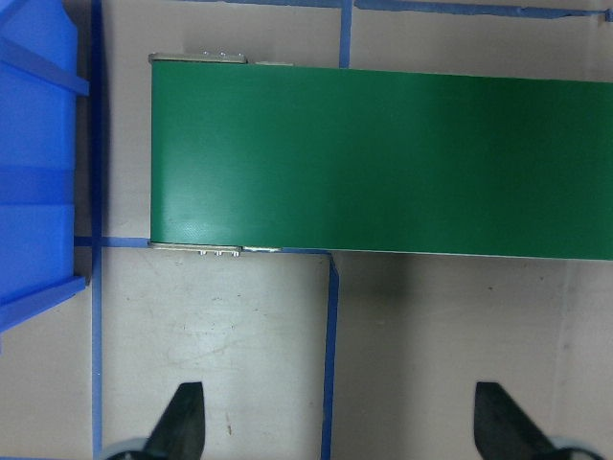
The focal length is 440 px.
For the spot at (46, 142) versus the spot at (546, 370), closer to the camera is the spot at (46, 142).
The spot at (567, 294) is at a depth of 18.0 inches.
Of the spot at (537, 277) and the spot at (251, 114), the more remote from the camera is the spot at (537, 277).
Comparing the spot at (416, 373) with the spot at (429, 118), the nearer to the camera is the spot at (429, 118).
